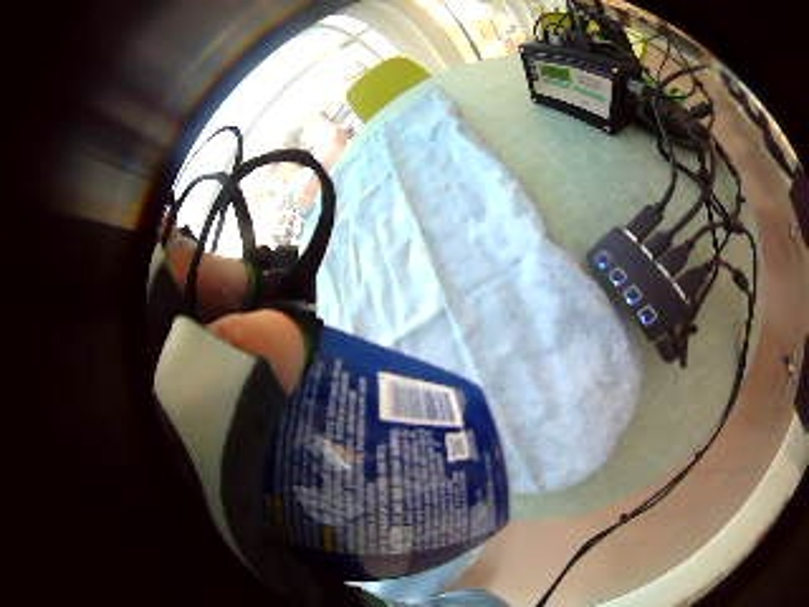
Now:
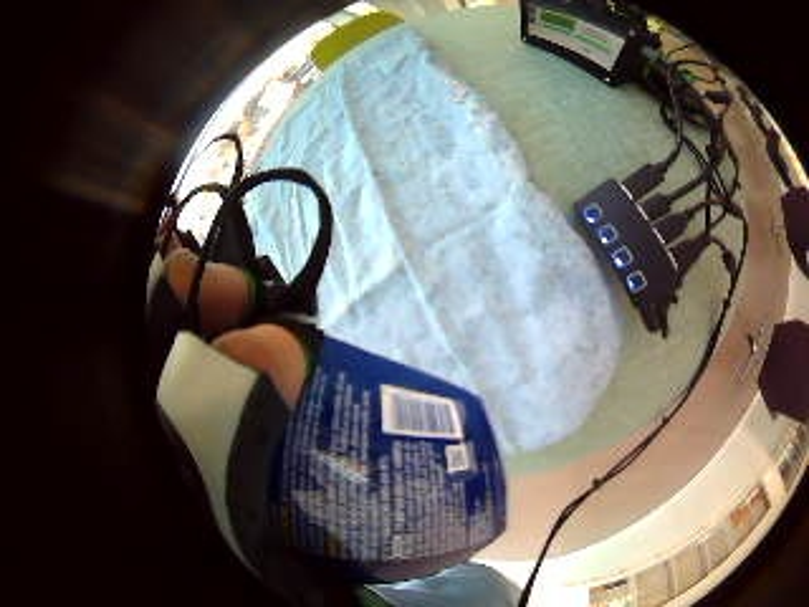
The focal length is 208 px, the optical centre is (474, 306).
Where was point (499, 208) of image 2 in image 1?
[524, 262]
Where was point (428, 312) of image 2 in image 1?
[464, 350]
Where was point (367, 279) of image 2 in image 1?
[413, 319]
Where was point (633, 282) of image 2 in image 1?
[644, 316]
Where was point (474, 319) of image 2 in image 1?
[503, 358]
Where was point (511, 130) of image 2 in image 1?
[531, 195]
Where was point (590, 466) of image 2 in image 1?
[617, 507]
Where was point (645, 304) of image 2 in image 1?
[658, 336]
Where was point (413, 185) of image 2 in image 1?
[454, 244]
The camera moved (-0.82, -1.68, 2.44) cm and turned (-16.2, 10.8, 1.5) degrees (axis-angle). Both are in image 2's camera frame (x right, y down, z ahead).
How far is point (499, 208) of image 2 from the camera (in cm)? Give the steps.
Match in image 1: (524, 262)
Lens distortion: small
Without the rotation = (524, 262) rotated by (16.2, -10.8, -1.5) degrees = (485, 196)
Shift in x = 485 - 499 = -14 px
Pixels from centre = 485 - 474 = 11 px
Depth = (focal length * move right - pixels from centre * move ahead) / shift = (208 * (-0.82) - 11 * 2.44) / (-14) = (-170.56 - 26.84) / (-14) = -197.4 / (-14) = 14.1 cm
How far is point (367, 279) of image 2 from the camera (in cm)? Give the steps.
Match in image 1: (413, 319)
Lens distortion: too large to triangulate
Depth by eye: about 18.7 cm
